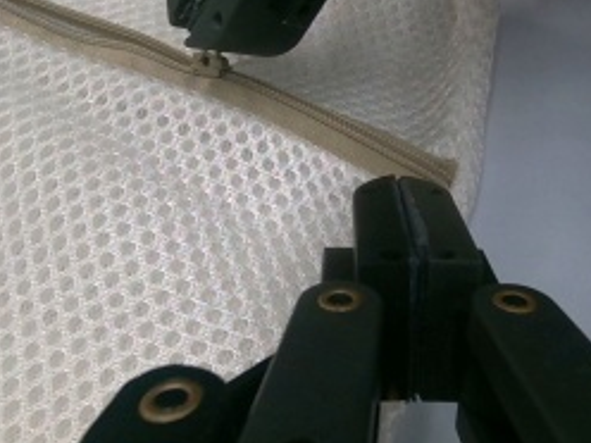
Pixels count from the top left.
Question: Taking the surface at x=484, y=289 as the closer one, how much farther is the surface at x=201, y=246?
Answer: 0.041 m

Question: The surface at x=403, y=370 from the surface at x=91, y=156, distance?
Answer: 0.083 m

Question: distance camera the surface at x=501, y=91
Answer: 0.139 m

